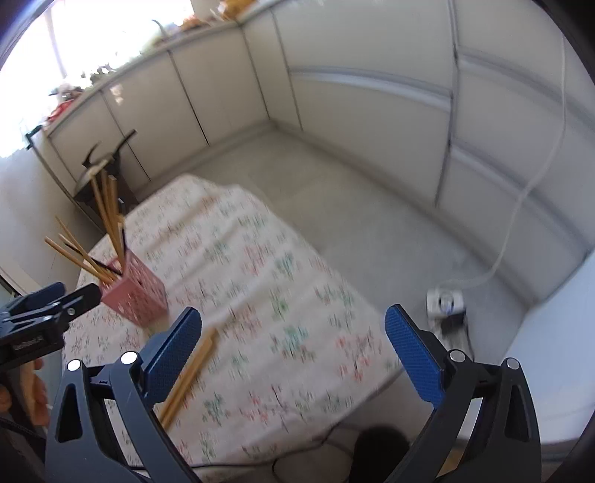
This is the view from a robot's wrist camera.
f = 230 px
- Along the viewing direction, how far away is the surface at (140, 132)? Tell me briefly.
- About 91.5 centimeters from the camera.
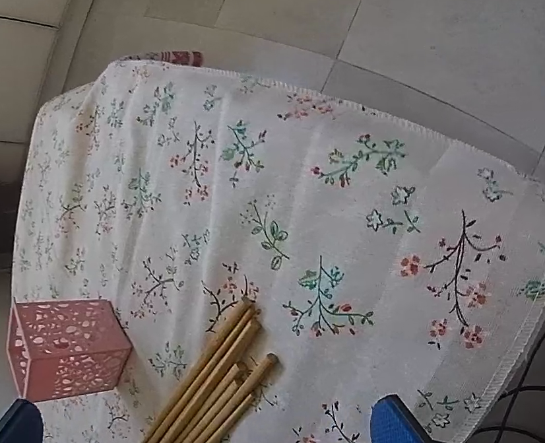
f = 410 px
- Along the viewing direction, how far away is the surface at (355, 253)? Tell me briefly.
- About 21.0 centimeters from the camera.
